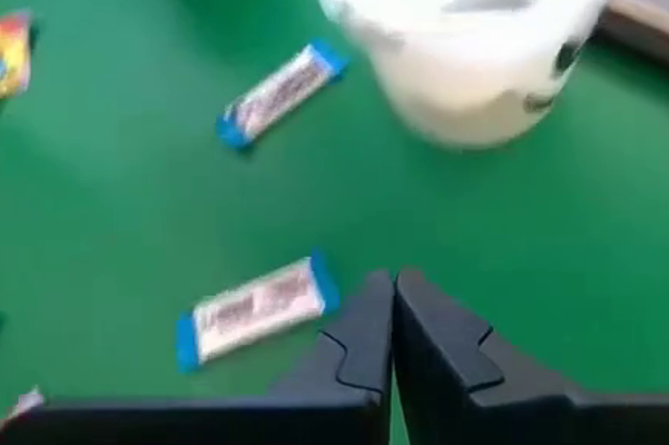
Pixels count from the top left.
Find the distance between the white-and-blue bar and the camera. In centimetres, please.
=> 27.3 centimetres
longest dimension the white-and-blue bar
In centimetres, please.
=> 9.2 centimetres
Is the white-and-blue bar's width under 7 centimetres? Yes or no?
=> yes
